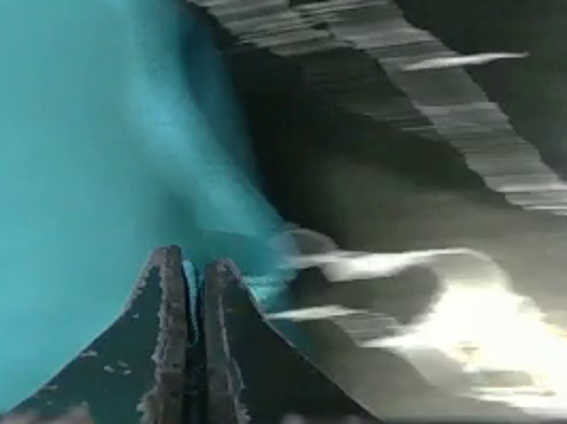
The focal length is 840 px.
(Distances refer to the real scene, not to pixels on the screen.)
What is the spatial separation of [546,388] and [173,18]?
10.8cm

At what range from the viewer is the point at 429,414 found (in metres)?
0.188

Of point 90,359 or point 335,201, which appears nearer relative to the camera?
point 90,359

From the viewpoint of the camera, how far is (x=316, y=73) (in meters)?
0.169

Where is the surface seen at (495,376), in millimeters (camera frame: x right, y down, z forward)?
(44, 34, 179)

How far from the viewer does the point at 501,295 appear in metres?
0.173

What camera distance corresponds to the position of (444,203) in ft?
0.556

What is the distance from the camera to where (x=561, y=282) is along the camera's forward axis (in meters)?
0.168

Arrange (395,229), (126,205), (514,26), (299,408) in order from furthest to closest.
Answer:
(126,205) > (395,229) > (514,26) > (299,408)

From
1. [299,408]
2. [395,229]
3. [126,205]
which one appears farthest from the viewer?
[126,205]

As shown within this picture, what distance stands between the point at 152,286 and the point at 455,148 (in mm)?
70

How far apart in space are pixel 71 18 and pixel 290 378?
120 mm

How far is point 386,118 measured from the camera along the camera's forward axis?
16.7cm

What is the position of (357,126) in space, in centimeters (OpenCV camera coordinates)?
(1.5, -1.7, 17.0)

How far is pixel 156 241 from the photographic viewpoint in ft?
0.642

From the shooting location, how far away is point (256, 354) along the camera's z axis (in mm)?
99

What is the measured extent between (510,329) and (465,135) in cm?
4.1

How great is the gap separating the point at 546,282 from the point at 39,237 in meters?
0.120

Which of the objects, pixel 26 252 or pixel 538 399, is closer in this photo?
pixel 538 399

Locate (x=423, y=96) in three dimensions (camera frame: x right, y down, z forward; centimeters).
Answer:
(2.7, -2.2, 16.3)

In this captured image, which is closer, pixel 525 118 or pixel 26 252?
pixel 525 118

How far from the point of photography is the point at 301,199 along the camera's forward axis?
180 mm

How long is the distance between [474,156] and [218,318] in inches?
2.89
